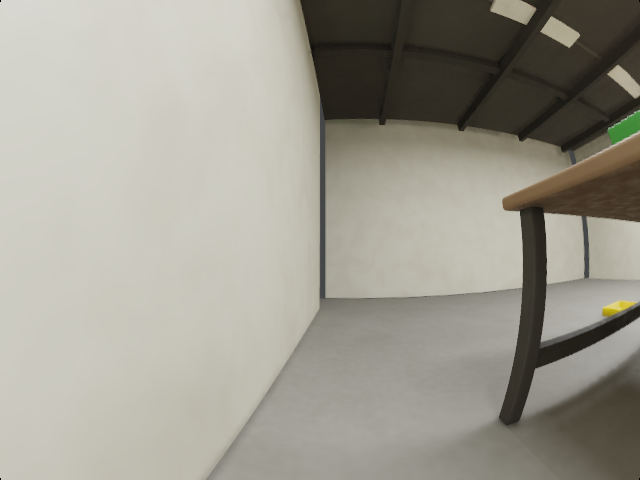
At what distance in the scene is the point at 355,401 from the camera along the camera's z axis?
2.823 feet

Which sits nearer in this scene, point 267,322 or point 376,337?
point 267,322

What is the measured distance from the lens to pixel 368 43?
2105 mm

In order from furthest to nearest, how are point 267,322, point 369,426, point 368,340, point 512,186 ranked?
1. point 512,186
2. point 368,340
3. point 267,322
4. point 369,426

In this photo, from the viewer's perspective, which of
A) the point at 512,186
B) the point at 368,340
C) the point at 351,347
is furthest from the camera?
the point at 512,186

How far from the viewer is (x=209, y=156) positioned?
563 millimetres

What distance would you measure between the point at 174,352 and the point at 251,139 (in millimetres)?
759

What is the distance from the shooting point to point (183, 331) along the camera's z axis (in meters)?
0.45

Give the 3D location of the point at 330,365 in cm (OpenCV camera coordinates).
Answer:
(6.1, 72.4, 125.7)

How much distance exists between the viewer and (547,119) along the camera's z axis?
2.40 meters

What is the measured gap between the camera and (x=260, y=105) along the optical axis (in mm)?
900

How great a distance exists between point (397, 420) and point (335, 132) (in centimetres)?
428.2

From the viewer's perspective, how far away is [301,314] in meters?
1.80

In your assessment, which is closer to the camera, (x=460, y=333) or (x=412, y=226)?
(x=460, y=333)

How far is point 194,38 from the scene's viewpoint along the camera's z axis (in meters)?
0.39

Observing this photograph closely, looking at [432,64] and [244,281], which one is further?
[432,64]

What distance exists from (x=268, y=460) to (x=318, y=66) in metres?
3.58

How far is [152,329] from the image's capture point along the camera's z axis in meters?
0.35

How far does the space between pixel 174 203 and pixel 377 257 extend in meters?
3.60

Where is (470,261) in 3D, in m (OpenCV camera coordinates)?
(2.614, 0.373, 3.603)

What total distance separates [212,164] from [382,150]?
3889mm

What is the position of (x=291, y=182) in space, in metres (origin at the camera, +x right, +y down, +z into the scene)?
(-0.184, -0.371, 1.513)

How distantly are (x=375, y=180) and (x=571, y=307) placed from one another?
349.8cm
